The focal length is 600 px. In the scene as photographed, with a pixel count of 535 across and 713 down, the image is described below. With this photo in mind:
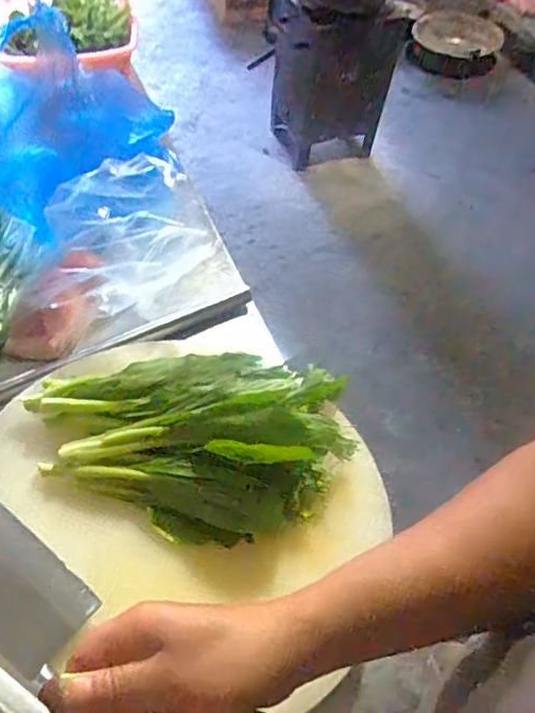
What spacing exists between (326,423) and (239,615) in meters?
0.29

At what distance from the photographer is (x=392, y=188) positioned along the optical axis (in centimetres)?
251.0

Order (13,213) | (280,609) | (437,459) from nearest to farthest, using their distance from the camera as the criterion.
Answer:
(280,609) → (13,213) → (437,459)

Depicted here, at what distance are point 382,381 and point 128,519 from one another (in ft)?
4.20

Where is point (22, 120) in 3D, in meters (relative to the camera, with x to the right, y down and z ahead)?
(-0.340, -0.322, 0.843)

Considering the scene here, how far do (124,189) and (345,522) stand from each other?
1.569 ft

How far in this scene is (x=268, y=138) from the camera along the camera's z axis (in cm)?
256.3

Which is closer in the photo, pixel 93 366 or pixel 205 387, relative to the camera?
pixel 205 387

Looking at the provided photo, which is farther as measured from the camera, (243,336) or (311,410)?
(243,336)

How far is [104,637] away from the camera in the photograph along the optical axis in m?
0.30

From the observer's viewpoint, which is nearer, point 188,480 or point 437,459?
point 188,480

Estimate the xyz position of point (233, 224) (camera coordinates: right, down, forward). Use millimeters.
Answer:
(-123, -422, 2046)

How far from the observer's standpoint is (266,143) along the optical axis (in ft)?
8.35

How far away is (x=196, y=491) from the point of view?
21.00 inches

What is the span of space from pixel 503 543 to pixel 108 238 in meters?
0.56

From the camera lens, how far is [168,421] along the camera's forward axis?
1.819ft

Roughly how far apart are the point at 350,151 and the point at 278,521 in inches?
87.42

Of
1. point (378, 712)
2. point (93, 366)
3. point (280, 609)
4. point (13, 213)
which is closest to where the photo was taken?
point (280, 609)

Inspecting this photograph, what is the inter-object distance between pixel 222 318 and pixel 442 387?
1137 mm

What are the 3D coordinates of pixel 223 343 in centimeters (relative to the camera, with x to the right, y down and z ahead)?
(-5.9, -1.5, 78.8)

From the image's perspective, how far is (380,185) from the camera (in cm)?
261.0

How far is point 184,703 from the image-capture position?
10.85 inches

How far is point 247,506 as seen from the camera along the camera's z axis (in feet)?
1.76
